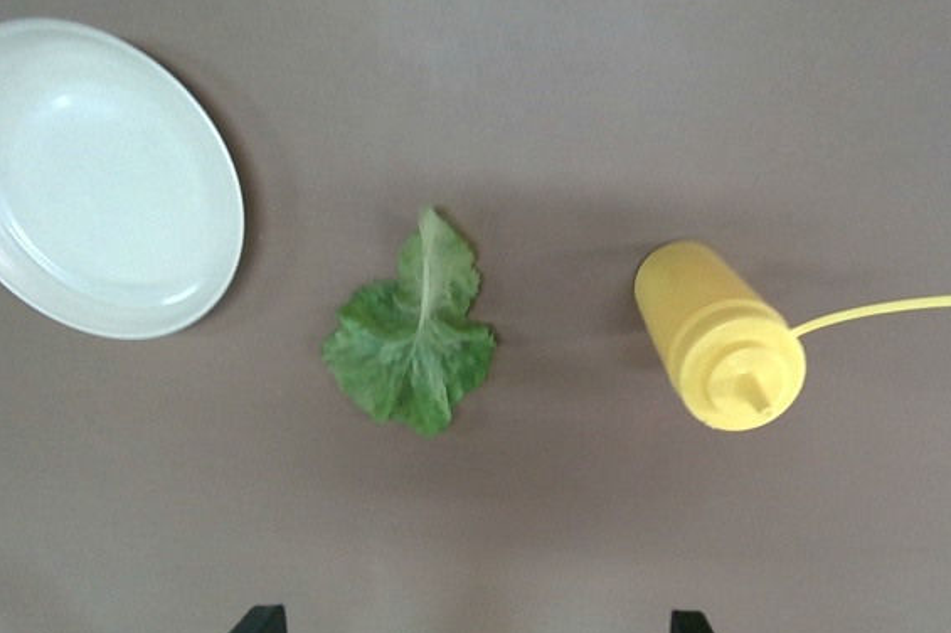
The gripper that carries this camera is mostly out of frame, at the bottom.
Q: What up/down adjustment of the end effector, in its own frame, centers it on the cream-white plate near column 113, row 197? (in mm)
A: Up: 158 mm
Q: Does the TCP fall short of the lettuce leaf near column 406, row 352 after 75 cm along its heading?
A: No
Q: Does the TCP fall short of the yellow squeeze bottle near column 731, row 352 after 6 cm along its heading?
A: Yes
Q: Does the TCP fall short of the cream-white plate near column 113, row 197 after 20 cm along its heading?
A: Yes
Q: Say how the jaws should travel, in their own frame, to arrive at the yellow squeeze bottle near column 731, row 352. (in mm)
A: Right: 108 mm, up: 60 mm and forward: 149 mm
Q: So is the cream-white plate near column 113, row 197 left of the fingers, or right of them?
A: Left
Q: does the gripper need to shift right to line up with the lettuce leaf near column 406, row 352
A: No
